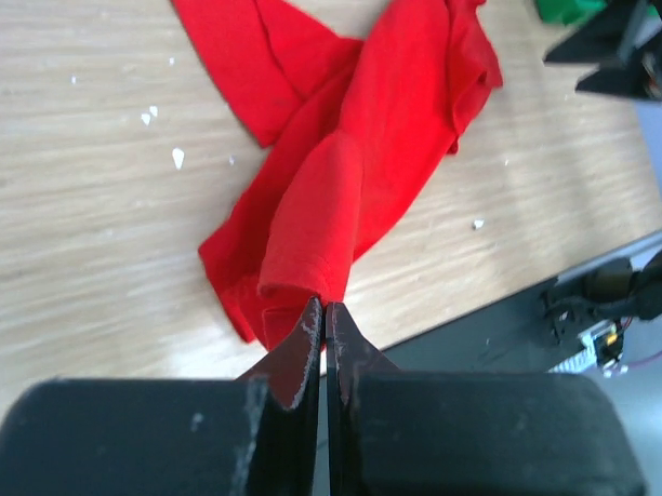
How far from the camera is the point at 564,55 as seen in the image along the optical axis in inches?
15.95

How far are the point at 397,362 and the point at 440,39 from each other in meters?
0.370

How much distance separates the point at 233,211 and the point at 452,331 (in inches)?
10.68

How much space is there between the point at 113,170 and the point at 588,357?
1.984ft

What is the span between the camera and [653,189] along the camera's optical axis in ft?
2.295

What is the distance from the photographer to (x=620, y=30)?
1.206ft

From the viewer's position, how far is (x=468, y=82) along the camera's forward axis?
0.475 m

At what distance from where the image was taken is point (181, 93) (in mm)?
379

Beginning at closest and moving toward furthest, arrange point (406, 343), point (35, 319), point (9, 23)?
point (35, 319), point (9, 23), point (406, 343)

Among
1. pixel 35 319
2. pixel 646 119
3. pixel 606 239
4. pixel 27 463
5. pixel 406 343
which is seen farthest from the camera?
pixel 646 119

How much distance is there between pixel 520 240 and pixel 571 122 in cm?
22.8

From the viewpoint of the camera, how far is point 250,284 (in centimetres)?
36.3

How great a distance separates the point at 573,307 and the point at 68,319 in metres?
0.559

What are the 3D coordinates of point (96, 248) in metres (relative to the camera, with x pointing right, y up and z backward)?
(-0.183, 0.000, -0.332)

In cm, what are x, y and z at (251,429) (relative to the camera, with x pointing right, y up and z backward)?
(-0.6, -1.4, -3.2)

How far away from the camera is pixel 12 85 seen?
32.3 cm

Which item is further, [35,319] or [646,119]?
[646,119]

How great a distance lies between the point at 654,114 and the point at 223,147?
732 millimetres

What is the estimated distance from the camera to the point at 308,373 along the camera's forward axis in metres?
0.081

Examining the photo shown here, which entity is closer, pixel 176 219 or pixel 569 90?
pixel 176 219

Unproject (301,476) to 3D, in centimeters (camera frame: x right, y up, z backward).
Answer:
(-0.4, -3.4, -6.3)

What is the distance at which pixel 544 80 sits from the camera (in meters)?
0.611

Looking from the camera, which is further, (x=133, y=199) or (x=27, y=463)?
(x=133, y=199)
